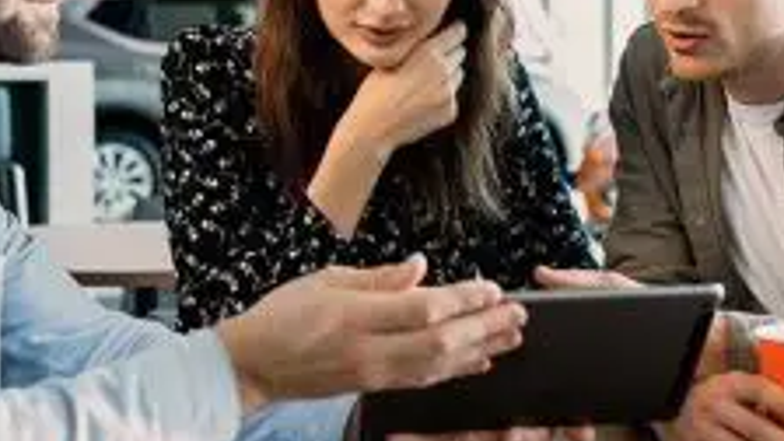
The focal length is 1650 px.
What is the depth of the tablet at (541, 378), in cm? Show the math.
Edges: (362, 396), (693, 378)
Actual size ~ 25.1 cm
Size in the image = sqrt((693 - 362)**2 + (396 - 378)**2) = 331 px
Distance = focal length * actual size / size in the image = 1650 * 25.1 / 331 = 125.1 cm
